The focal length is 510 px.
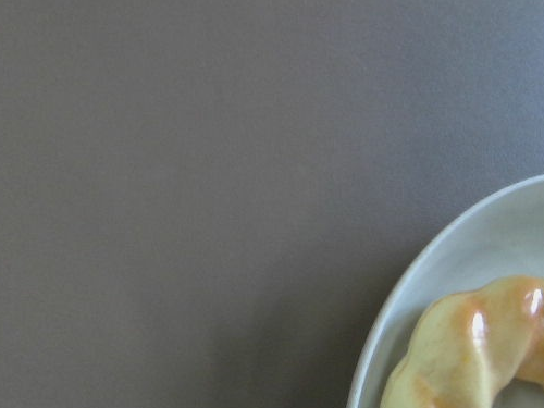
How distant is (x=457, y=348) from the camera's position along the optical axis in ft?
0.504

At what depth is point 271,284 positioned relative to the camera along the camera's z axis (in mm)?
174

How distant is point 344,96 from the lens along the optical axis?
0.629ft

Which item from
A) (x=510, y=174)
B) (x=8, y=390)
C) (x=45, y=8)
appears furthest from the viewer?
(x=510, y=174)

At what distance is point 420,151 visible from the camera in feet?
0.640

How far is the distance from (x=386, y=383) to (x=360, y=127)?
0.092 metres

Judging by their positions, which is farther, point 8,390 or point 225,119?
point 225,119

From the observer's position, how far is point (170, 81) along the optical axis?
0.178 meters

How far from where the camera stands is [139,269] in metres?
0.166

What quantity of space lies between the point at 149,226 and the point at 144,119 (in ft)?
0.122

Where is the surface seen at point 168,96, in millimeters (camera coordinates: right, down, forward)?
(-36, -37, 177)

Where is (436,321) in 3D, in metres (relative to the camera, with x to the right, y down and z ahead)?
(0.053, 0.038, 0.161)

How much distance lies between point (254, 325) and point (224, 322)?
10 mm

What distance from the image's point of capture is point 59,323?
6.23 inches

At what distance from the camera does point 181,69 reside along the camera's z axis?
17.9 cm

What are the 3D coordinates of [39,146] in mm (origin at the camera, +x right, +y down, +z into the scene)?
(-75, -19, 165)

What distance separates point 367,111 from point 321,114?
0.73 inches

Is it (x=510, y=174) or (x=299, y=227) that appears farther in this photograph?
(x=510, y=174)

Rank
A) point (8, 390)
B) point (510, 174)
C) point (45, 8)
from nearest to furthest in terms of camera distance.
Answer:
point (8, 390), point (45, 8), point (510, 174)

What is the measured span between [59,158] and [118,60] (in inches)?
1.54

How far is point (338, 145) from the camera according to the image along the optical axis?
0.188 m

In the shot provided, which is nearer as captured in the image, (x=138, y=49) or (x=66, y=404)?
(x=66, y=404)

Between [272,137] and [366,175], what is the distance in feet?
0.124
